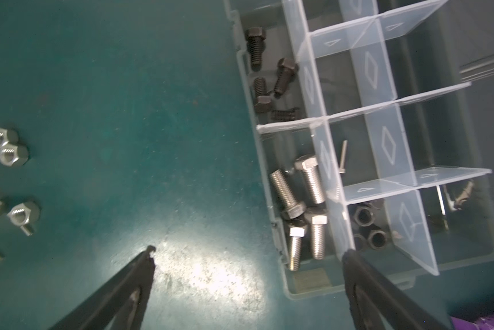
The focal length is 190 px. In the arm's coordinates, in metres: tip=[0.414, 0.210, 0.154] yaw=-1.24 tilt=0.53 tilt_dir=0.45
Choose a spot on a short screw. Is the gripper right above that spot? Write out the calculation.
Short screw: pixel (287, 68)
Going straight down, the gripper lands at: (251, 203)
Error right in the picture ≈ 0.042 m
Error up in the picture ≈ 0.143 m
Picture right, in the arm's axes = (cos(yaw), sin(yaw)) = (cos(-1.24), sin(-1.24)) = (0.325, -0.946)
Picture up, in the arm's axes = (-sin(yaw), cos(yaw)) = (0.946, 0.325)
Move = error right × picture right + error up × picture up = 0.042 × (0.325, -0.946) + 0.143 × (0.946, 0.325) = (0.149, 0.007) m
Target = tip + move = (0.414, 0.210) + (0.149, 0.007) = (0.563, 0.217) m
Length of the move = √(0.149² + 0.007²) = 0.149 m
Lined up (within 0.02 m)? 0.149 ≥ 0.02, so no
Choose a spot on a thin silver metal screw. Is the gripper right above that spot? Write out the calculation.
Thin silver metal screw: pixel (345, 141)
Going straight down, the gripper lands at: (251, 203)
Error right in the picture ≈ 0.109 m
Error up in the picture ≈ 0.068 m
Picture right, in the arm's axes = (cos(yaw), sin(yaw)) = (cos(-1.24), sin(-1.24)) = (0.325, -0.946)
Picture up, in the arm's axes = (-sin(yaw), cos(yaw)) = (0.946, 0.325)
Move = error right × picture right + error up × picture up = 0.109 × (0.325, -0.946) + 0.068 × (0.946, 0.325) = (0.100, -0.081) m
Target = tip + move = (0.414, 0.210) + (0.100, -0.081) = (0.514, 0.129) m
Length of the move = √(0.100² + (-0.081)²) = 0.129 m
Lined up (within 0.02 m)? 0.129 ≥ 0.02, so no
